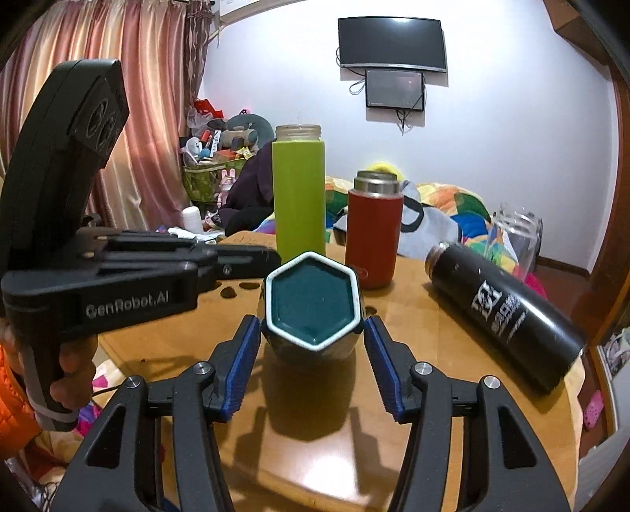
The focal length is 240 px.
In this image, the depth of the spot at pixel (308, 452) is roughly 115 millimeters.
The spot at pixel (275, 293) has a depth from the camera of 112 millimeters.
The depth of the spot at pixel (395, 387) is 69 millimeters.
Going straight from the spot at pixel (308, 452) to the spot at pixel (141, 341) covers 187 millimeters.
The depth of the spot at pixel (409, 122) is 1382 millimeters.
